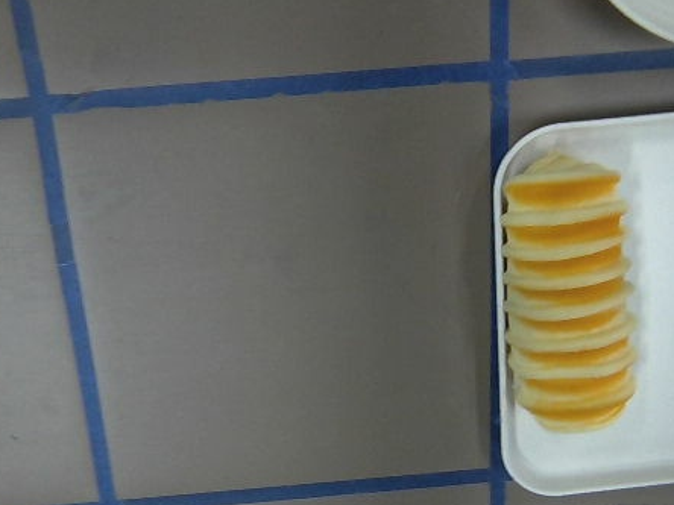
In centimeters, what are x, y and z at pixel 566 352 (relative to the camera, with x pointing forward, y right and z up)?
(36.7, 12.0, -5.2)

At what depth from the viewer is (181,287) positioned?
394mm

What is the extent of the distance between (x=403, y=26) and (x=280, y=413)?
0.227 metres

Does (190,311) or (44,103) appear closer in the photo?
(44,103)

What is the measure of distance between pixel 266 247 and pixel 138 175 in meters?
0.078

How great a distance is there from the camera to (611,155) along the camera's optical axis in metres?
0.381

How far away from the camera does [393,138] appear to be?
0.377 m

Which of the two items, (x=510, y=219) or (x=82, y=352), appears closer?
(x=510, y=219)

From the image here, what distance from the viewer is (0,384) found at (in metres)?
0.406

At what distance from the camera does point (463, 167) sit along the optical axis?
0.382 meters

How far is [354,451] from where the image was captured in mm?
423

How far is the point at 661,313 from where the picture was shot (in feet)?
1.327

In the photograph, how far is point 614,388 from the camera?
1.220ft

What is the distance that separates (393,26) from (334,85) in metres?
0.042

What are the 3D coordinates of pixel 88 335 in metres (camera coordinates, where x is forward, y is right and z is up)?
(0.400, -0.140, -0.047)

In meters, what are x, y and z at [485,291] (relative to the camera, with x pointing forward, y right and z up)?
(0.401, 0.084, -0.023)

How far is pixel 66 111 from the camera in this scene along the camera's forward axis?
14.51 inches

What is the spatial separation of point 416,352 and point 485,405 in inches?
2.15

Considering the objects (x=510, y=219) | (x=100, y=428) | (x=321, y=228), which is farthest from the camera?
(x=100, y=428)

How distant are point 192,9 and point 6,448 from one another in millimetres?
273

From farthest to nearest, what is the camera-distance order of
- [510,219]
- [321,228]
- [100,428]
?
1. [100,428]
2. [321,228]
3. [510,219]

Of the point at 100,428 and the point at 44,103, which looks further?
the point at 100,428

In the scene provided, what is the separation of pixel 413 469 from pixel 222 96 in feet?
0.807
